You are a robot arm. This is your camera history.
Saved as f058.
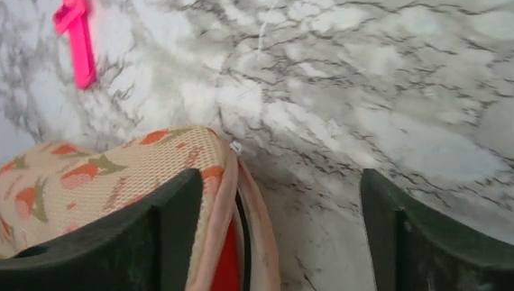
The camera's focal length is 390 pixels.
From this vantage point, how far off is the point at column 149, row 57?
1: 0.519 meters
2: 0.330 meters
2: 0.330 meters
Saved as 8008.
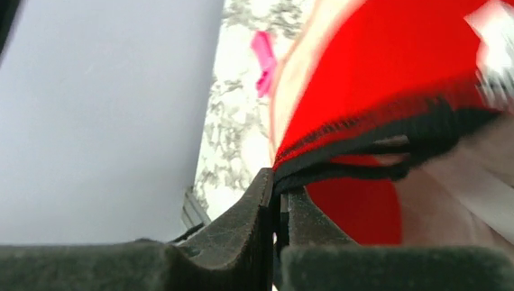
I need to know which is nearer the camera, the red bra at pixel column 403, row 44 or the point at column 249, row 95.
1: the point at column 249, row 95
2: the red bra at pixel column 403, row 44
2: the red bra at pixel column 403, row 44
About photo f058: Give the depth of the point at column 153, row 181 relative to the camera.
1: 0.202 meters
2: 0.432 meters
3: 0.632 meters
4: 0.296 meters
1: 0.202 meters
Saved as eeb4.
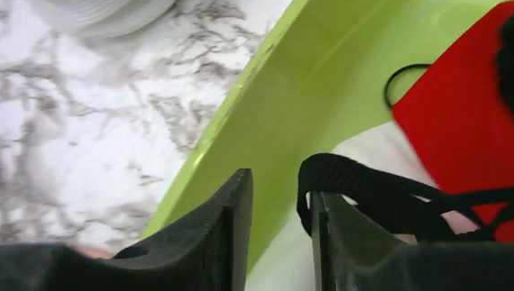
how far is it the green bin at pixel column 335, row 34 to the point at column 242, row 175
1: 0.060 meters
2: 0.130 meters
2: 0.130 meters
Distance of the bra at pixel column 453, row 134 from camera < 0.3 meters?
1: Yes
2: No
1: Yes
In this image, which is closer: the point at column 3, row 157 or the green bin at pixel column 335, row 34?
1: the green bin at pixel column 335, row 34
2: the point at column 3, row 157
1: the green bin at pixel column 335, row 34
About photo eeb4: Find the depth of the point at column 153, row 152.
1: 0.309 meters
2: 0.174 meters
1: 0.309 meters
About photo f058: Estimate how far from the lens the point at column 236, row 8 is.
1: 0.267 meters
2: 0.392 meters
1: 0.267 meters
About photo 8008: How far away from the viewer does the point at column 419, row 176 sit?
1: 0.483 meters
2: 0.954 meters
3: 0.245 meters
3: 0.245 meters
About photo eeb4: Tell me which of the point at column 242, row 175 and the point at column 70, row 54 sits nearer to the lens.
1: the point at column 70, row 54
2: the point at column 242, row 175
2: the point at column 242, row 175
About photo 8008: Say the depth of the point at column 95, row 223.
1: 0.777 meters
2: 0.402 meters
1: 0.777 meters
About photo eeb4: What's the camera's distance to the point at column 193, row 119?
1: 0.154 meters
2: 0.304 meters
2: 0.304 meters
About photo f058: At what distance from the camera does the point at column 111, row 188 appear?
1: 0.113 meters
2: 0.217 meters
2: 0.217 meters
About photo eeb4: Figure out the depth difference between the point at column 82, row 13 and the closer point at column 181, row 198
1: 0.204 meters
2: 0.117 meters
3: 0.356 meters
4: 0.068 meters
2: 0.117 meters
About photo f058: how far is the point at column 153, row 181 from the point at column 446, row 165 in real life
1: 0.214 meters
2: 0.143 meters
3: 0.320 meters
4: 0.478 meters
2: 0.143 meters
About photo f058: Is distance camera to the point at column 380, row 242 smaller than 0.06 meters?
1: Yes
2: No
2: No
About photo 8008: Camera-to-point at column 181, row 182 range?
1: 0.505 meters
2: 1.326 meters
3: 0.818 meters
3: 0.818 meters
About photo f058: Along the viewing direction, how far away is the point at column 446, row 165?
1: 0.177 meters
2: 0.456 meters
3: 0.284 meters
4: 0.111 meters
1: 0.177 meters
